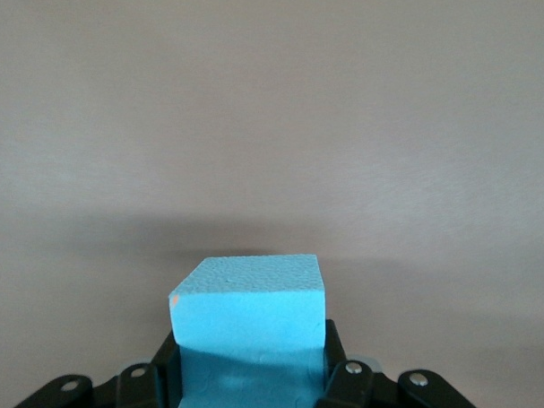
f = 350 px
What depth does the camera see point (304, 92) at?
10.2in
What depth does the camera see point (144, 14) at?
10.7in
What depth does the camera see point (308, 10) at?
10.2in
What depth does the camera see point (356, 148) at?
10.0in
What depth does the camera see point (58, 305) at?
10.7in
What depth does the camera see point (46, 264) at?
10.8in
